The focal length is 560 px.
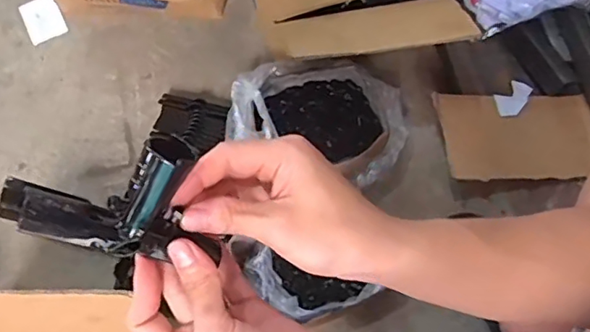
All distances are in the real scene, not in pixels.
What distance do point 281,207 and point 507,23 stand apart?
0.734 m

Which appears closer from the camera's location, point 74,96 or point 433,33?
point 433,33

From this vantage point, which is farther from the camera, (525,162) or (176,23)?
(176,23)

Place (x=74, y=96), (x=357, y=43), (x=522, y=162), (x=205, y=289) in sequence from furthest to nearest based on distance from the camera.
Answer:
(x=74, y=96), (x=522, y=162), (x=357, y=43), (x=205, y=289)

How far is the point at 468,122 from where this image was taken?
865 mm

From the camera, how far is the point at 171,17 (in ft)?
3.257

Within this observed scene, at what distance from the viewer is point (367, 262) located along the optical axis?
339 mm

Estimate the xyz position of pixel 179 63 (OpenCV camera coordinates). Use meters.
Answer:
(-0.204, -0.181, 0.972)

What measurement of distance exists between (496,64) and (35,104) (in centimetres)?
78.7

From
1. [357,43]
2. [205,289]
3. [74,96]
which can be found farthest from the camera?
[74,96]

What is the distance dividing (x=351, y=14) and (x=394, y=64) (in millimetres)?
153

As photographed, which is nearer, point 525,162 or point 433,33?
point 433,33

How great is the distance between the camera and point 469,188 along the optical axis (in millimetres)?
885

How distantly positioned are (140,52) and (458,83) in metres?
0.553

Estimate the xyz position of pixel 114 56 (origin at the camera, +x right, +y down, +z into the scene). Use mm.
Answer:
(-324, -195, 985)

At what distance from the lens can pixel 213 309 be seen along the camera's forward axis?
0.314 metres

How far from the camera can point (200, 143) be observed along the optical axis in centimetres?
90.8

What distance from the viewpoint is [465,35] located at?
2.465ft

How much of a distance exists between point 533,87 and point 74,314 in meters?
0.764

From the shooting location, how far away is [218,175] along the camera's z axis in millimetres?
342

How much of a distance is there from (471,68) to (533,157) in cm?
17.7

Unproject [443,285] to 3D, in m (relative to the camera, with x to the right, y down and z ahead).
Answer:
(0.098, 0.079, 0.372)

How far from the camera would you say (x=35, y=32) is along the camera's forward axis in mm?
1002
